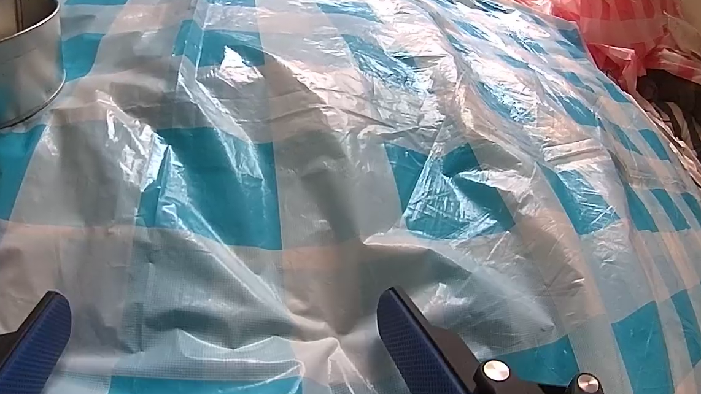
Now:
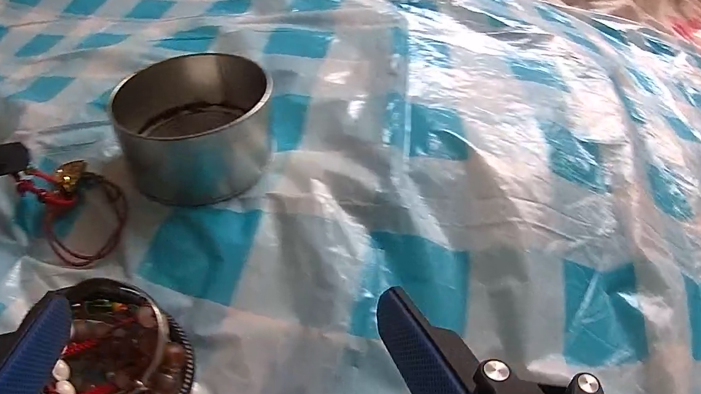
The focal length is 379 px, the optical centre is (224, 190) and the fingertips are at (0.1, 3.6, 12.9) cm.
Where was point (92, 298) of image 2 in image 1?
out of view
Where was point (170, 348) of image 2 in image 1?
out of view
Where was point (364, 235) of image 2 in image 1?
[151, 133]
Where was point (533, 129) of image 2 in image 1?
[340, 43]
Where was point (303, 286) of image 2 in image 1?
[86, 188]
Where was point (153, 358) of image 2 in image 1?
out of view
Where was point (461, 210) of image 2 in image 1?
[261, 109]
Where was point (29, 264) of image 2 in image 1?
out of view
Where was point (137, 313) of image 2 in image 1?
out of view
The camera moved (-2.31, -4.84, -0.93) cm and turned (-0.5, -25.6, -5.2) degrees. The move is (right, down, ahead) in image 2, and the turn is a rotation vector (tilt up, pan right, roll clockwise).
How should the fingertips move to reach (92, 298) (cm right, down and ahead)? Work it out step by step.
In image 1: out of view, so can't triangulate
Estimated depth: about 16.4 cm
Right of the camera: about -6.1 cm
Down from the camera: about 5.1 cm
From the fingertips = (right, down, depth) - fingertips = (-6.1, 5.1, 16.4) - (0.1, 3.6, 12.9) = (-6.2, 1.5, 3.5) cm
Is that point where the fingertips would close? no
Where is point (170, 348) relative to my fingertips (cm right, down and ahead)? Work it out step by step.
In image 1: out of view, so can't triangulate
Estimated depth: about 13.9 cm
Right of the camera: about -2.1 cm
Down from the camera: about 6.3 cm
From the fingertips = (right, down, depth) - fingertips = (-2.1, 6.3, 13.9) - (0.1, 3.6, 12.9) = (-2.2, 2.7, 1.0) cm
Is that point where the fingertips would close? no
